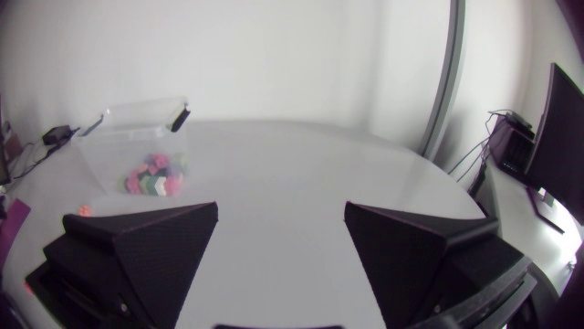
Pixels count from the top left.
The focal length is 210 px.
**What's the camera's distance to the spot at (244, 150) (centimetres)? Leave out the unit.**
59.2

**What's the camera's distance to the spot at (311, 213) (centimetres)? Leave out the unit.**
40.2

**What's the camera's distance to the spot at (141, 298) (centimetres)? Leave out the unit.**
3.9

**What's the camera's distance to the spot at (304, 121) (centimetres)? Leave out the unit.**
78.3

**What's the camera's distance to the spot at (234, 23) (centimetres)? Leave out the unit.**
57.4

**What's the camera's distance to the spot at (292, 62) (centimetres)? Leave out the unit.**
66.3

